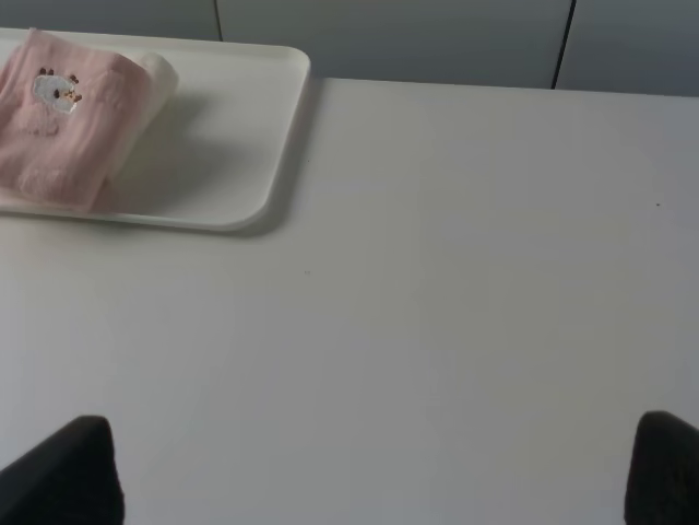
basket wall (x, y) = not found
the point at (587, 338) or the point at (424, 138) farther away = point at (424, 138)
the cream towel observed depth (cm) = 53
